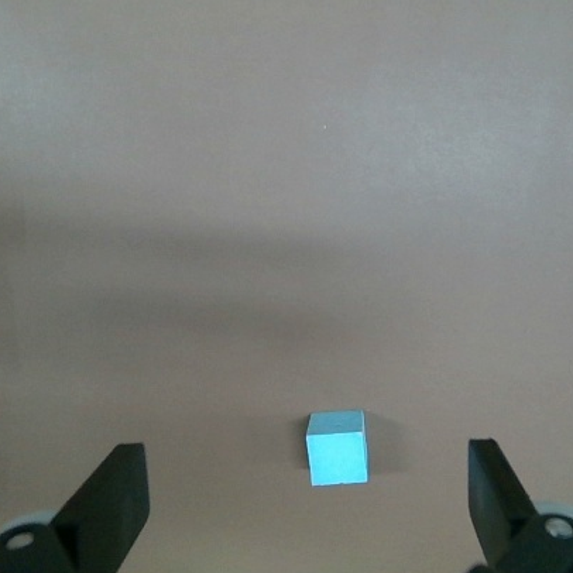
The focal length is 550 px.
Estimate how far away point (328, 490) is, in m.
0.65
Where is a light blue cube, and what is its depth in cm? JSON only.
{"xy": [336, 433], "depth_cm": 58.3}
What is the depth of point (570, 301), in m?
0.61
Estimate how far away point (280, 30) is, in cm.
58.4
